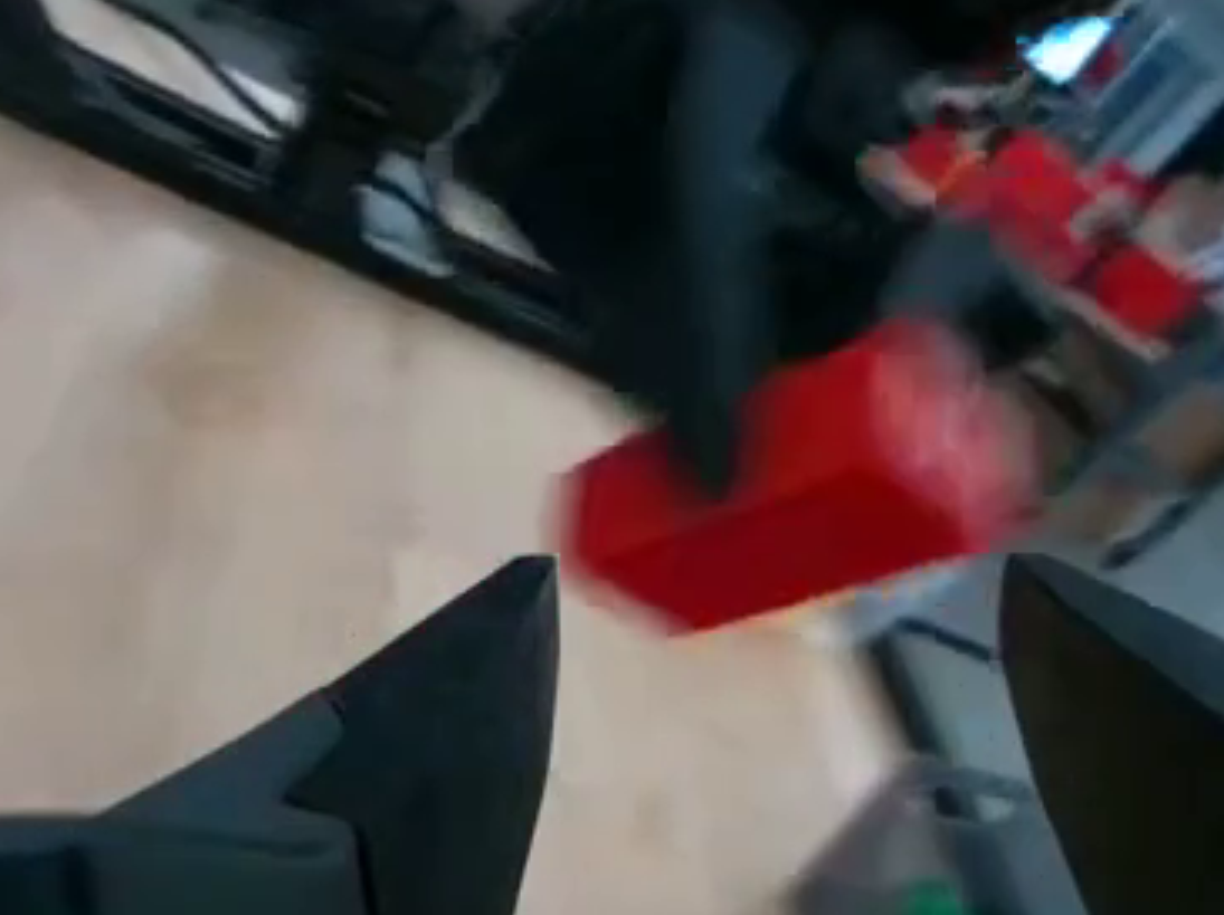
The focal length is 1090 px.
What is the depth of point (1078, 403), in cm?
363.7
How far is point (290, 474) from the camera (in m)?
0.46
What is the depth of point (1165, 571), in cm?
423.4
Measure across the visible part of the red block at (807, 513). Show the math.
Real size ≈ 3.0 cm
Opposite edges: (754, 395), (841, 587)
Size in pixels = √((841 − 754)² + (587 − 395)²) = 211 px
